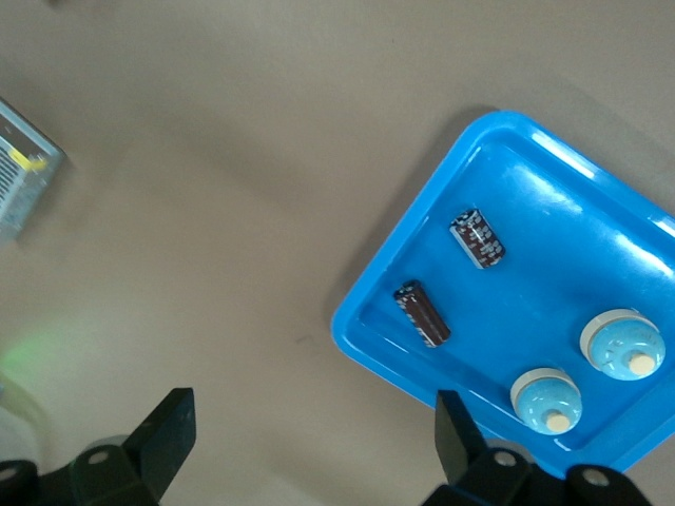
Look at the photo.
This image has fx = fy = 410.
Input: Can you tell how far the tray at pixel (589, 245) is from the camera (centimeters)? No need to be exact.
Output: Somewhere near 36 centimeters.
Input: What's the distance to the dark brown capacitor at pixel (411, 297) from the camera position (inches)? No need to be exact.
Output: Looks like 15 inches.
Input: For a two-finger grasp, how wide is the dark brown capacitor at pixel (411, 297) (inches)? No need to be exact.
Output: My estimate is 1 inch.
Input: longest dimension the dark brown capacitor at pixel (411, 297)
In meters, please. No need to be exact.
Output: Probably 0.07 meters.
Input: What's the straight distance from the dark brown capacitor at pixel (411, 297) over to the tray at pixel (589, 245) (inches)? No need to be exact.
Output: That's roughly 6 inches.
